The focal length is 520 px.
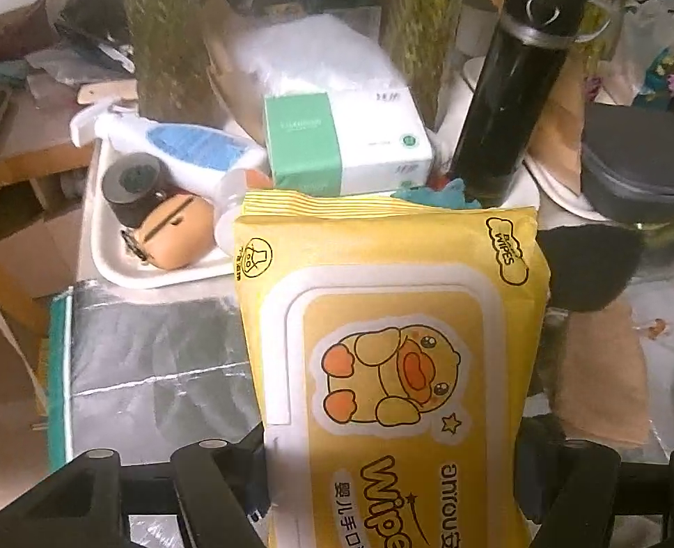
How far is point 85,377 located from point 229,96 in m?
0.268

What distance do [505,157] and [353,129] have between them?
146mm

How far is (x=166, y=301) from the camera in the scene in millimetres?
421

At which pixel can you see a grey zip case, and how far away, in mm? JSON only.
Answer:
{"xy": [659, 170], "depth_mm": 452}

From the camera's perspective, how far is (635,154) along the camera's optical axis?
466mm

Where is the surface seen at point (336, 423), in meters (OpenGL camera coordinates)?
(0.000, -0.035, -0.119)

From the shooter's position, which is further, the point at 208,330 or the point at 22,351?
the point at 22,351

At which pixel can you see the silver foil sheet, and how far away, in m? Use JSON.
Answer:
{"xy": [158, 358], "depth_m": 0.391}

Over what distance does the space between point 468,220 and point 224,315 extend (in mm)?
319

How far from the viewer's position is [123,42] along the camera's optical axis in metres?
0.641

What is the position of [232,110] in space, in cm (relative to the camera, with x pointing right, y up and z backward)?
(-9.5, 14.5, -44.0)

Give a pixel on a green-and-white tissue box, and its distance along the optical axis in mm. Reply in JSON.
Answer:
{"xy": [346, 143], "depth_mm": 415}

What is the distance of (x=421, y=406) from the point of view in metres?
0.118

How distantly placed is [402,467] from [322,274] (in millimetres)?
50

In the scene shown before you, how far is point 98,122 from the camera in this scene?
49.3 cm

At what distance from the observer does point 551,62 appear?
368mm

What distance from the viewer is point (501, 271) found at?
122 mm

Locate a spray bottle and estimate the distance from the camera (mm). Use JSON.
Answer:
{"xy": [172, 143], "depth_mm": 466}

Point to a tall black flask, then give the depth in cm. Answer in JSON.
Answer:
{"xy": [513, 80], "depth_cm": 38.7}

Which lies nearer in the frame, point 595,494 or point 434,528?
point 595,494

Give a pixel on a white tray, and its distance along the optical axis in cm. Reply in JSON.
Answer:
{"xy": [151, 268], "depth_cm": 43.2}

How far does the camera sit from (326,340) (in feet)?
0.397

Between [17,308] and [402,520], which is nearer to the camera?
[402,520]
